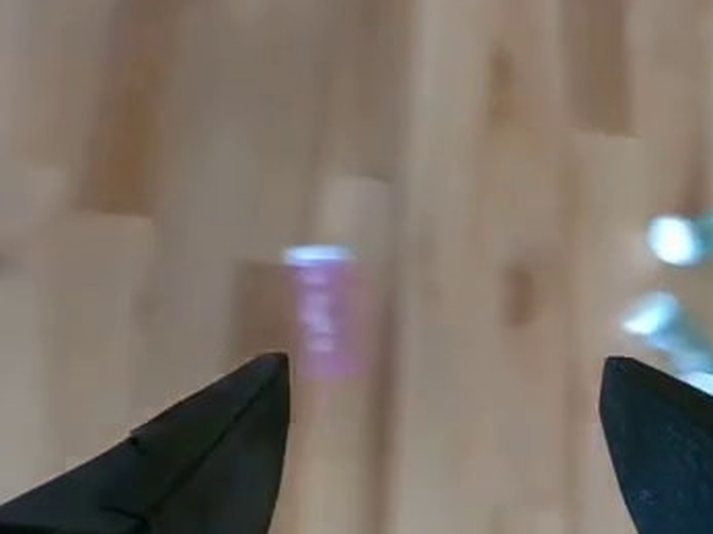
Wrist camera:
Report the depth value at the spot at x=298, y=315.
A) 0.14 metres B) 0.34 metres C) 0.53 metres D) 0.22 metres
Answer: B) 0.34 metres
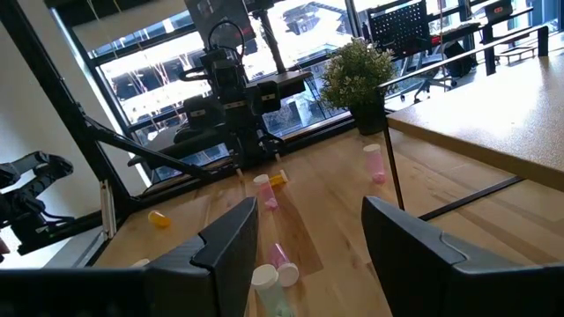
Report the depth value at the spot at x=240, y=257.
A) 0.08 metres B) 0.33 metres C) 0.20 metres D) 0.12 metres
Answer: A) 0.08 metres
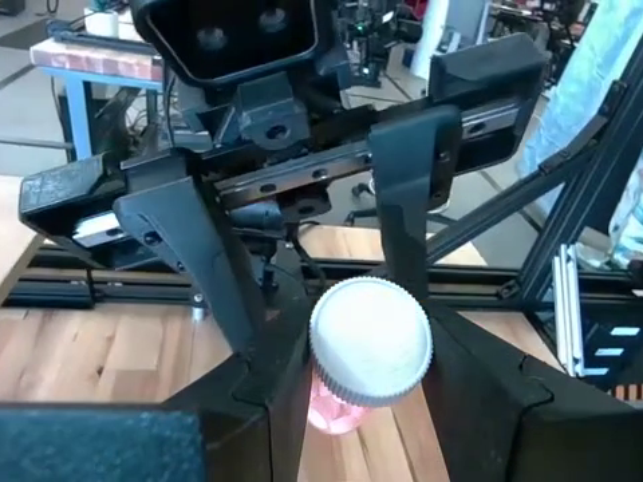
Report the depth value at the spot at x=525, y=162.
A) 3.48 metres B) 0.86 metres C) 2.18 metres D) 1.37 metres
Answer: A) 3.48 metres
